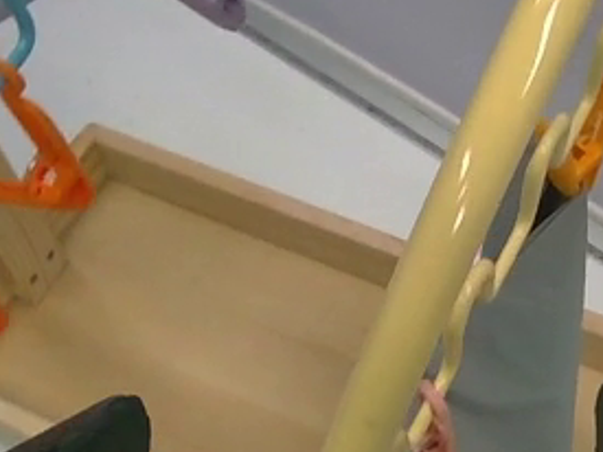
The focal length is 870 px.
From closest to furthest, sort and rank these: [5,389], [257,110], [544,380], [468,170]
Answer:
[468,170] → [544,380] → [5,389] → [257,110]

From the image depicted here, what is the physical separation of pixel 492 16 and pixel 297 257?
0.770ft

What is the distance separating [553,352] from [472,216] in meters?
0.242

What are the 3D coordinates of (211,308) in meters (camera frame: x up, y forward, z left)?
(-0.062, 0.649, 0.065)

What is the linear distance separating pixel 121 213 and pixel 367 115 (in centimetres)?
22.4

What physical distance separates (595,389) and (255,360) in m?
0.243

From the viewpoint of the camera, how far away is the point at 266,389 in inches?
23.93

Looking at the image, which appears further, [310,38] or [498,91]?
[310,38]

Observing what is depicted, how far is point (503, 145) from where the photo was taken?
139mm

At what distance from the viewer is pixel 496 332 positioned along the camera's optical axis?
0.370 meters

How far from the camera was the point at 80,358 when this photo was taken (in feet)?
2.075

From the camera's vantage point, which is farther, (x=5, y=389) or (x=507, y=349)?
(x=5, y=389)

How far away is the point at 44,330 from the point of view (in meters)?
0.648

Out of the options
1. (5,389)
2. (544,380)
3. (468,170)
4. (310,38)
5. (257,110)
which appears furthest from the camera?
(310,38)

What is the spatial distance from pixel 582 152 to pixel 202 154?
0.476 meters

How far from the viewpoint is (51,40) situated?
830 millimetres

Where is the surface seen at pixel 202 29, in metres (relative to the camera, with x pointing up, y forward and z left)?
(0.180, 0.832, 0.089)

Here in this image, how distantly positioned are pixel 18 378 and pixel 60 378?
0.096 feet

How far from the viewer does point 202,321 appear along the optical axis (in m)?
0.642

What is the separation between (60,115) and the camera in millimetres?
778

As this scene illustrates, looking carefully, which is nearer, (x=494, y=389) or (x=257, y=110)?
(x=494, y=389)

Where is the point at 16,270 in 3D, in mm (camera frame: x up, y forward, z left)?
(-33, 630, 198)

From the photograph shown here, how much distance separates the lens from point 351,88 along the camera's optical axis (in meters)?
0.788
